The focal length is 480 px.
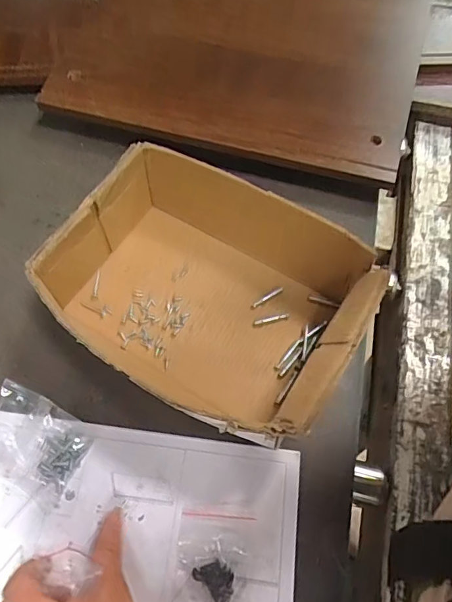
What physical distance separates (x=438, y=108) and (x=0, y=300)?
1.827 feet

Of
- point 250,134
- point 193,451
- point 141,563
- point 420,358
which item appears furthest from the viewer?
point 250,134

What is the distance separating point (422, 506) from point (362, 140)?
0.366m

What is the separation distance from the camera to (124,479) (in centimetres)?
40.1

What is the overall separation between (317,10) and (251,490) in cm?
57.4

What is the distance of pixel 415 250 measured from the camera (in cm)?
52.0

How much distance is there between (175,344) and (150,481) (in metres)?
0.120

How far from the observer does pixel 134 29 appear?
0.599 meters

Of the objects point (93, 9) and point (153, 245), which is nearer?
point (153, 245)

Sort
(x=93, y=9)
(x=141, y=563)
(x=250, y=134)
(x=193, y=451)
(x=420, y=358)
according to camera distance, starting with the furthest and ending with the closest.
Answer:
(x=93, y=9), (x=250, y=134), (x=420, y=358), (x=193, y=451), (x=141, y=563)

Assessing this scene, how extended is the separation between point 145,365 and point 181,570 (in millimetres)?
166

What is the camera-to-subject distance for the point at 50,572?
13.36 inches

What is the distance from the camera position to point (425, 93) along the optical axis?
0.594 m

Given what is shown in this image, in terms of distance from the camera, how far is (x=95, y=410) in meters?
0.430

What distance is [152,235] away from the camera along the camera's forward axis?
0.505 m

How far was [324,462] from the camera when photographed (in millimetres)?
405

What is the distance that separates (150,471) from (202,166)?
10.63 inches

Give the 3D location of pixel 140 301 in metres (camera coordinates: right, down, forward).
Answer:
(-0.084, 0.000, 0.473)

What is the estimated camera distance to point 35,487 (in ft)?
1.301

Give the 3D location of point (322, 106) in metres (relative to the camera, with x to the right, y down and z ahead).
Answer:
(0.106, -0.213, 0.525)

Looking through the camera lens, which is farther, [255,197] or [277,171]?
[277,171]

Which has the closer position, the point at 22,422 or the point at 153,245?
the point at 22,422

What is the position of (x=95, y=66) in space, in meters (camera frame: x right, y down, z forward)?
(-0.160, -0.288, 0.583)
